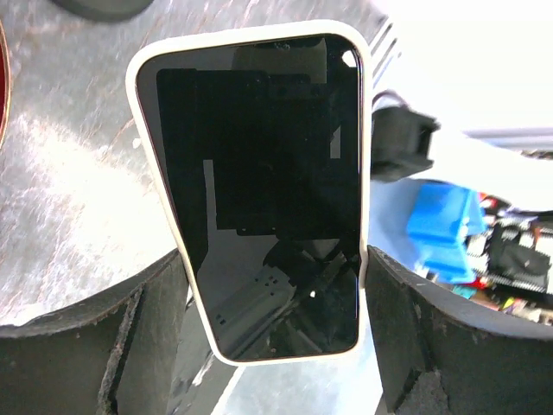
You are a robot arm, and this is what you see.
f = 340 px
Would you say pixel (537, 113) or the phone at (260, 191) is farther from the camera?
a: the phone at (260, 191) b: pixel (537, 113)
b
Estimate depth: pixel (279, 365).
a: 47.4 centimeters b: 32.6 centimeters
a
Tell me the depth offset from pixel (225, 143) to pixel (524, 285).
a: 86.8 centimeters b: 173.0 centimeters c: 43.5 centimeters d: 344.8 centimeters
d
Compute the depth of pixel (203, 397) in camera coordinates.
a: 37.7 centimeters b: 77.6 centimeters
a
How far away from the viewer does pixel (511, 263) sit?
a: 348.0 centimeters b: 628.0 centimeters c: 1133.1 centimeters d: 2044.8 centimeters
a
Give me the depth of pixel (472, 292).
a: 726.9 centimeters b: 387.6 centimeters c: 2555.9 centimeters d: 1363.0 centimeters
b
What's the distance between pixel (279, 365) and the phone at (260, 191)?
a: 42.1 centimeters b: 80.1 centimeters
a
